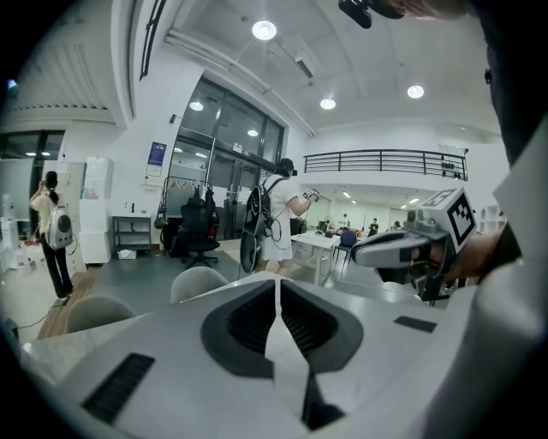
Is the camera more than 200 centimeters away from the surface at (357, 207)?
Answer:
Yes.
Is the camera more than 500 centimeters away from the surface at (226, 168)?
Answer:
No.
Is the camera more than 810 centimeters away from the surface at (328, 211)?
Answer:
No.
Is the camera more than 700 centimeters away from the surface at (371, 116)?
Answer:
No.
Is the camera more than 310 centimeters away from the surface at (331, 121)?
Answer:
Yes.
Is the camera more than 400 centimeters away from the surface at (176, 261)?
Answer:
No.
